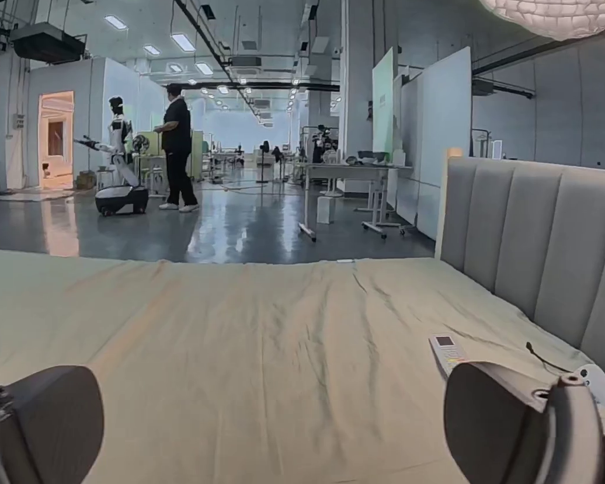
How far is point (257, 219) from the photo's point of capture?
399.5 cm

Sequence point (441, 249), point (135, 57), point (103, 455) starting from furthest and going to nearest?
1. point (135, 57)
2. point (441, 249)
3. point (103, 455)

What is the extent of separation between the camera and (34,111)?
536.6 cm

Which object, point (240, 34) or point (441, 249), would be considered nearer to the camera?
point (441, 249)

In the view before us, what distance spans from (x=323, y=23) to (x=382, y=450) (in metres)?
7.617

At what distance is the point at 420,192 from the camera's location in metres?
3.425

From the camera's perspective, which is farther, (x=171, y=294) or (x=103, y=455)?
(x=171, y=294)

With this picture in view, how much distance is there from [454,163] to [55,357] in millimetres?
1147

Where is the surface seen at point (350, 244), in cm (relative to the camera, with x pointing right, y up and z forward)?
(45.0, -3.0, 307.7)

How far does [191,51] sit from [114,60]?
1.866 metres

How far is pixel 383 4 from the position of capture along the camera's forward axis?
504.6cm

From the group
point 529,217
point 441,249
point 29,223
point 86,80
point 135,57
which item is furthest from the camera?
point 135,57

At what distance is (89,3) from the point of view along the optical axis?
4.769 metres

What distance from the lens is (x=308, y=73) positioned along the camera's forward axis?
22.217 feet

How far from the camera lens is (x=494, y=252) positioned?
0.784m

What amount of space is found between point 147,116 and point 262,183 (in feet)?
10.533

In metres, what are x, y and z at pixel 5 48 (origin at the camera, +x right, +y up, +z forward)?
(-6.351, 4.050, 4.291)

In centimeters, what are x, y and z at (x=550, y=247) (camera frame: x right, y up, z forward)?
(53.2, -2.4, 58.6)

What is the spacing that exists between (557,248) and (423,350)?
0.355 metres

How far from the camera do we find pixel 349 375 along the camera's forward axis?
1.684ft

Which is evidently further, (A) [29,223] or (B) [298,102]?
(B) [298,102]

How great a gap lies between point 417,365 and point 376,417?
0.151 metres

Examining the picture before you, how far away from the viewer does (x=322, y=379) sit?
19.68 inches
